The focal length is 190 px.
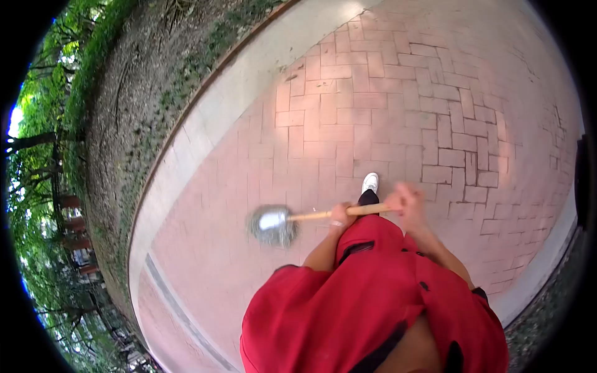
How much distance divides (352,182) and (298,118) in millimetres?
579

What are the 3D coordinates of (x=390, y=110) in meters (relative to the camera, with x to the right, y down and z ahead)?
(0.609, -0.479, 1.092)

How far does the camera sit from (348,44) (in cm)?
112.1

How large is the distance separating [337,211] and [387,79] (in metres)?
1.045

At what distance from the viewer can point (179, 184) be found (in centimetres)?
178.1

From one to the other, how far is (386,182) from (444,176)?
0.427 metres

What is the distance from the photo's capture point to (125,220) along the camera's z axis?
2396mm

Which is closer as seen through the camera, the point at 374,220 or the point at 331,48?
the point at 374,220

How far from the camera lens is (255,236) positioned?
4.617 feet

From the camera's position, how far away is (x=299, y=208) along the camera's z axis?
1.355 m

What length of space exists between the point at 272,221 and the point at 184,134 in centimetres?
136.0

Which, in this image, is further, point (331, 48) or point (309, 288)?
point (331, 48)

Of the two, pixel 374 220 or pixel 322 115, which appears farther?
pixel 322 115

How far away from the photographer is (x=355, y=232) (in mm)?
511

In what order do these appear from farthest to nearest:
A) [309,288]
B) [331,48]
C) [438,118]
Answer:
[331,48] > [438,118] > [309,288]

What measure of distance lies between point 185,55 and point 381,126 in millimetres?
2256

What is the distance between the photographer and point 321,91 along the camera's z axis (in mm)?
1227

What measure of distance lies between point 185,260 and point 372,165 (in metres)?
2.202

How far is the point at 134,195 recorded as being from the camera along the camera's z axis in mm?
2180

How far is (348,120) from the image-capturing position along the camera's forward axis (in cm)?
118.9

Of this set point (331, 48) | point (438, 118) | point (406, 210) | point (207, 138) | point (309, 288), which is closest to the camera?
point (309, 288)

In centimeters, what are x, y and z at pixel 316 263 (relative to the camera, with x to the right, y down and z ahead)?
(4.6, 20.5, 46.0)

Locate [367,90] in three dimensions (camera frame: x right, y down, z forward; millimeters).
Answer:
(467, -626, 1126)
